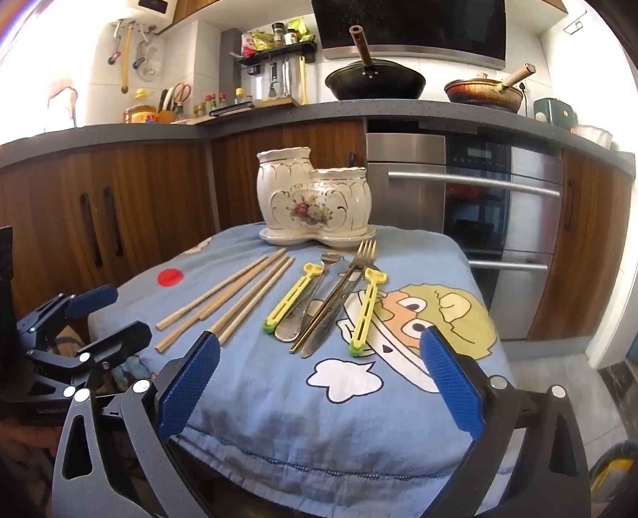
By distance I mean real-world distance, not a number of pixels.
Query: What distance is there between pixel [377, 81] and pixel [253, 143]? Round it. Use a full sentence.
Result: A string stretched from pixel [377, 81] to pixel [253, 143] would measure 17 in.
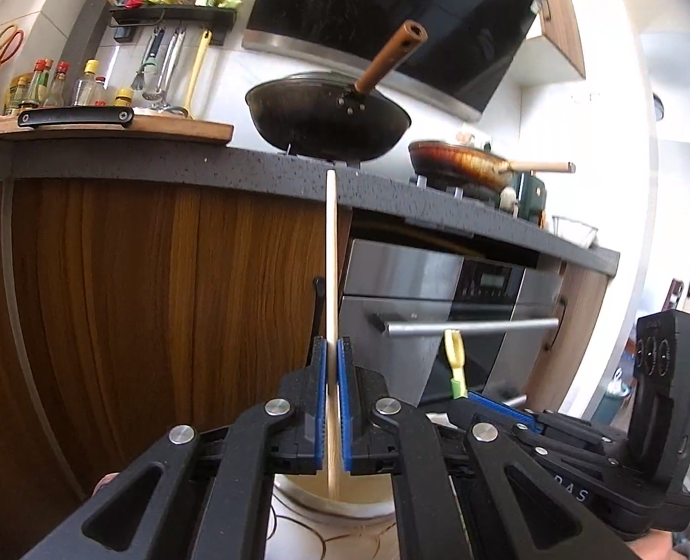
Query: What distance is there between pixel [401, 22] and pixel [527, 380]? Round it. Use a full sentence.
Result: A string stretched from pixel [401, 22] to pixel [527, 380] would measure 43 in.
